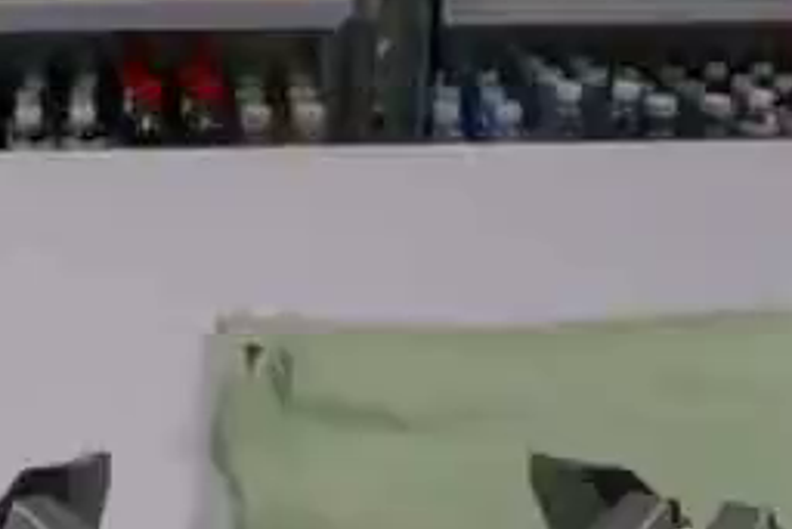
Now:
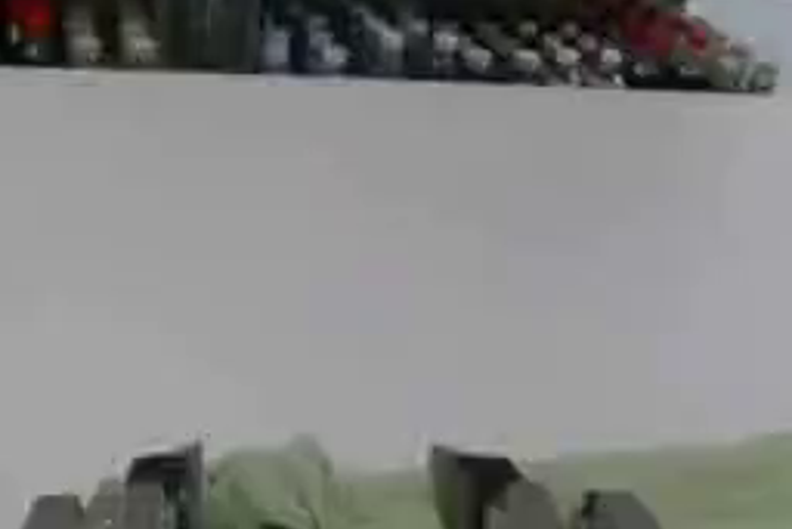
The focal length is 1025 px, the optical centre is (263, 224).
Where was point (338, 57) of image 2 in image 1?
[511, 112]
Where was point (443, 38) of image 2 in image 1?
[624, 86]
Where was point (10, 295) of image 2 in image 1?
[186, 389]
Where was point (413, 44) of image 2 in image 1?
[589, 95]
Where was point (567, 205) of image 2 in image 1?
[780, 274]
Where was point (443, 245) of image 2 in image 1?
[642, 324]
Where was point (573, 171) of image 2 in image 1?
[784, 235]
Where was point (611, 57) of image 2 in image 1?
out of view
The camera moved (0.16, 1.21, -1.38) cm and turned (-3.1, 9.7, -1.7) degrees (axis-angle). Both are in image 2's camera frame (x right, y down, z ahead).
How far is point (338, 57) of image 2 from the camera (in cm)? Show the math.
Match in image 1: (511, 112)
Lens distortion: small
Corrected for the turn = (511, 112) rotated by (3.1, -9.7, 1.7) degrees = (338, 64)
Shift in y = 64 - 57 = 7 px, too small to triangulate
Estimated depth ≈ 140.9 cm
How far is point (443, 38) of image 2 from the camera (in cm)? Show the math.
Match in image 1: (624, 86)
Lens distortion: small
Corrected for the turn = (624, 86) rotated by (3.1, -9.7, 1.7) degrees = (445, 44)
Shift in y = 44 - 38 = 6 px, too small to triangulate
Estimated depth ≈ 145.4 cm
